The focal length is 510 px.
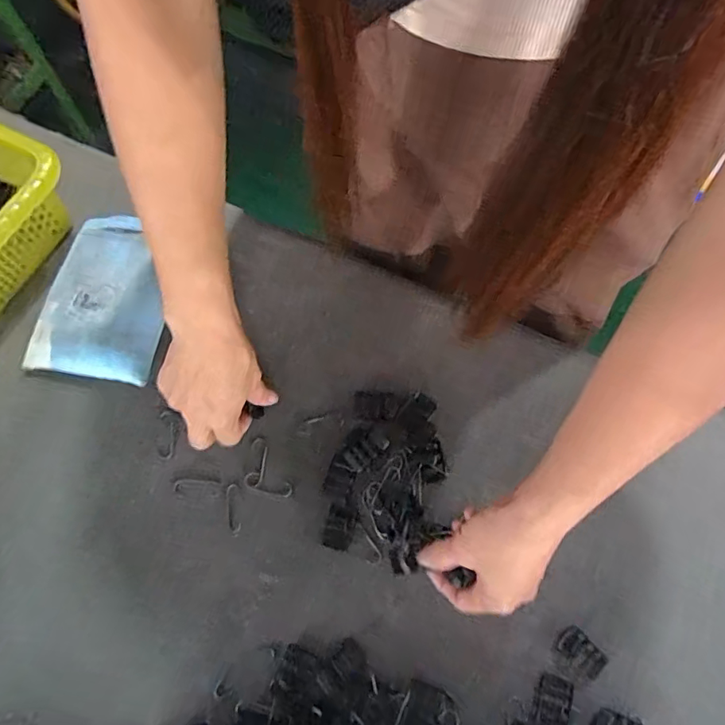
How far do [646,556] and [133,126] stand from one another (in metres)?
0.498

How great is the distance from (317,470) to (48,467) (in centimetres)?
23.9

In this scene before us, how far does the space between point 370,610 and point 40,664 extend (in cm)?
26.5

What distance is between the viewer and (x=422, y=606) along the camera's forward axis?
41.1cm

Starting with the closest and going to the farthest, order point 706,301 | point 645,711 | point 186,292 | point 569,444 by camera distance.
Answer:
point 706,301 < point 569,444 < point 186,292 < point 645,711

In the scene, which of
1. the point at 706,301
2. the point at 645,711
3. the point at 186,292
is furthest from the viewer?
the point at 645,711

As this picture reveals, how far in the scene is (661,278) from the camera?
27.4cm

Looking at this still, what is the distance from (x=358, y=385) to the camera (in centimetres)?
46.7

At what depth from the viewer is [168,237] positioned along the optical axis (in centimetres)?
32.6

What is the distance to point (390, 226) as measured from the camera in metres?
0.477

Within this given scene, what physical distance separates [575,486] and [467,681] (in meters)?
0.205

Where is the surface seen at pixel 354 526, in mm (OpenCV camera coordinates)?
(-6, 138, 428)

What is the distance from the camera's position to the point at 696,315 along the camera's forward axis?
25.0 centimetres

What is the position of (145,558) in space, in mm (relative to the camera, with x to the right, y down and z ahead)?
(-182, 164, 426)

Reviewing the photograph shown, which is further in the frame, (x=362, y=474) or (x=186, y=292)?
(x=362, y=474)

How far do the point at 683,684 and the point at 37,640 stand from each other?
513mm

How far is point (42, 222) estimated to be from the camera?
0.480 meters

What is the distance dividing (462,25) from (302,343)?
283mm

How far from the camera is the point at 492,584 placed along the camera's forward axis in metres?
0.338

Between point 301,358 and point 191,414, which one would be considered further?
point 301,358

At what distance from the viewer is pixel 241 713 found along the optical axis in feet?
1.260

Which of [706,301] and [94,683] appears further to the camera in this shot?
[94,683]

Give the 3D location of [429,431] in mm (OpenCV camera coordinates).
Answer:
(60, 61, 454)
